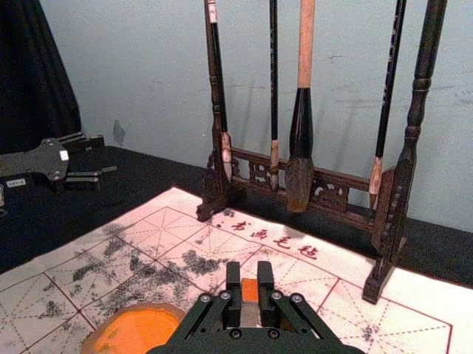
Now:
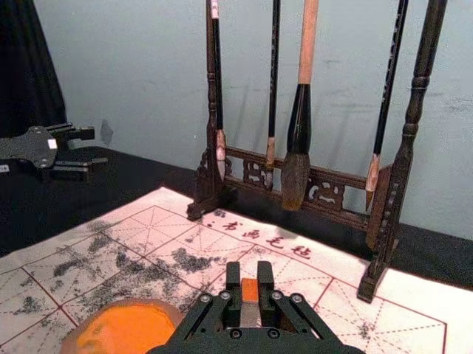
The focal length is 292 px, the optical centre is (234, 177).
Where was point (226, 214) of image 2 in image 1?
[235, 213]
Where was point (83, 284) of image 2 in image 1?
[100, 288]
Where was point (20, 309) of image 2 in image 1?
[43, 313]
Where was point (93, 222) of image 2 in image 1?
[108, 225]
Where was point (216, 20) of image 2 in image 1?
[215, 24]
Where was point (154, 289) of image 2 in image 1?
[166, 292]
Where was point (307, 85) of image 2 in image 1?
[307, 89]
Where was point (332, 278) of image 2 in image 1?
[338, 279]
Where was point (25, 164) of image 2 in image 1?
[40, 177]
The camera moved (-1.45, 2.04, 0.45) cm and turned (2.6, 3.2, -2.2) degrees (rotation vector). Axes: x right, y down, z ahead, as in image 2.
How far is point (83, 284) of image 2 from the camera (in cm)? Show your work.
In image 1: (100, 288)
Lens distortion: small
Corrected for the turn = (100, 288) rotated by (-2.6, -3.2, 2.2) degrees = (72, 301)
Shift in y = 301 − 284 = 17 px
Pixels from centre = 301 − 177 = 124 px
Depth = (focal length × move down − pixels from centre × move ahead) ÷ shift = (292 × 2.04 − 124 × 0.45) ÷ 17 = (595.68 − 55.8) ÷ 17 = 539.88 ÷ 17 = 31.8 cm
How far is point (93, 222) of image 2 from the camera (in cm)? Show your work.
In image 1: (108, 225)
Lens distortion: small
Corrected for the turn = (108, 225) rotated by (-2.6, -3.2, 2.2) degrees = (85, 235)
Shift in y = 235 − 222 = 13 px
Pixels from centre = 235 − 177 = 58 px
Depth = (focal length × move down − pixels from centre × move ahead) ÷ shift = (292 × 2.04 − 58 × 0.45) ÷ 13 = (595.68 − 26.1) ÷ 13 = 569.58 ÷ 13 = 43.8 cm
